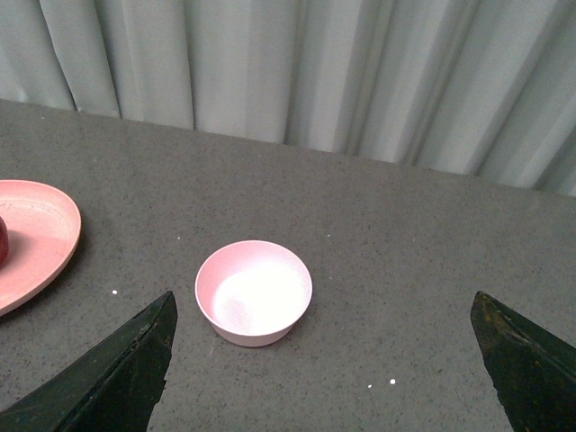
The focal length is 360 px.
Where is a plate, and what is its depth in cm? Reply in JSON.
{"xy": [40, 216], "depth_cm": 45.1}
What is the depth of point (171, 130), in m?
0.651
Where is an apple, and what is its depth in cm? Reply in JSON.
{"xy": [3, 225], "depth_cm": 37.8}
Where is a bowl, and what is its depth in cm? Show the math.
Pixel: (253, 283)
Endpoints: (210, 322), (298, 257)
Apparent size = sqrt((298 - 210)**2 + (322 - 257)**2) = 109 px
Actual size ~ 11.6 cm
Depth = focal length * actual size / apparent size = 360 * 11.6 / 109 = 38.3 cm
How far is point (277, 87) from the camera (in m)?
0.603
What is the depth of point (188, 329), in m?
0.368
